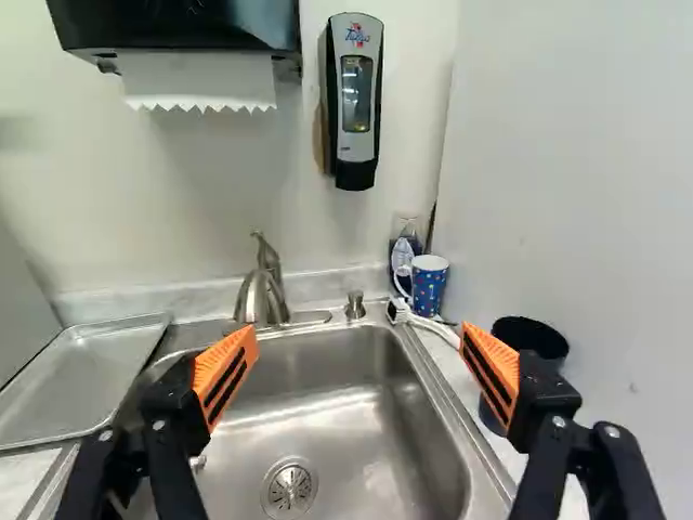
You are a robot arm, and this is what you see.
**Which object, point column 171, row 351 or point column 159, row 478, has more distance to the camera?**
Point column 171, row 351 lies farther out.

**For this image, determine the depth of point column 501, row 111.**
The camera is 417 mm from point column 501, row 111.

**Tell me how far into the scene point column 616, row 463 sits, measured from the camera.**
Estimated at 86 mm.

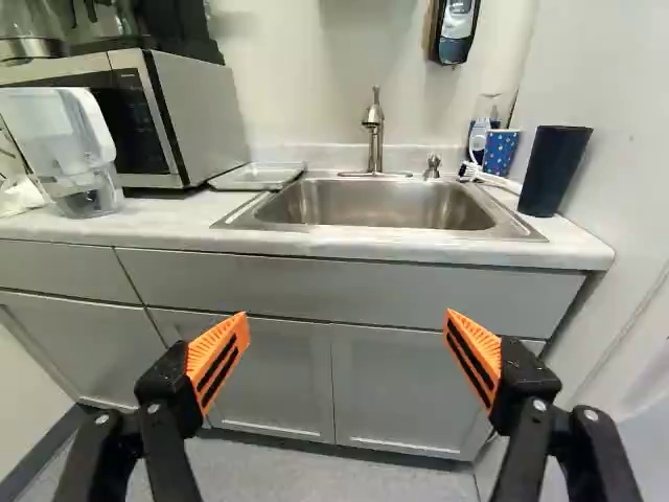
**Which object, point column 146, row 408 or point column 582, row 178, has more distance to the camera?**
Point column 582, row 178 lies farther out.

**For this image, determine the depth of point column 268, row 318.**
The camera is 563 mm from point column 268, row 318.

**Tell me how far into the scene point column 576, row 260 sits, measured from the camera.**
Estimated at 404 mm.

